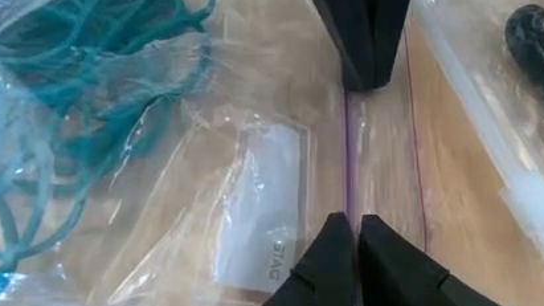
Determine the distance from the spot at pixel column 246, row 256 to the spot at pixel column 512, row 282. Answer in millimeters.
72 millimeters
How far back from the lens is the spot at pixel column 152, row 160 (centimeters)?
13.3 centimeters
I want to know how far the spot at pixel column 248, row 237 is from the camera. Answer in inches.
4.7 inches
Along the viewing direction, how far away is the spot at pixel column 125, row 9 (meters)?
0.152 meters
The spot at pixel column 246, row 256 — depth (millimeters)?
118 millimeters
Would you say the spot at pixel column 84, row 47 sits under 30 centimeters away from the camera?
yes
